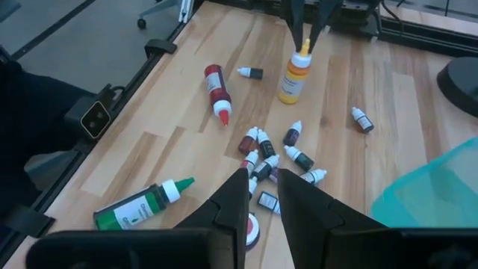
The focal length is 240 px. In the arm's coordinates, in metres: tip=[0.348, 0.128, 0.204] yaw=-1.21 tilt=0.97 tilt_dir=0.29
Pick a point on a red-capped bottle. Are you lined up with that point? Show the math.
Red-capped bottle: at (253, 231)
Going straight down, the gripper lands at: (231, 255)
Error right in the image ≈ 0.014 m
Error up in the image ≈ 0.005 m
Image right, in the arm's axes = (cos(yaw), sin(yaw)) = (cos(-1.21), sin(-1.21)) = (0.353, -0.936)
Image up, in the arm's axes = (-sin(yaw), cos(yaw)) = (0.936, 0.353)
Move = error right × image right + error up × image up = 0.014 × (0.353, -0.936) + 0.005 × (0.936, 0.353) = (0.010, -0.011) m
New position = tip + move = (0.348, 0.128) + (0.010, -0.011) = (0.358, 0.117) m
Length of the move = √(0.010² + (-0.011)²) = 0.015 m
Lined up (within 0.02 m)? 0.015 < 0.02, so yes
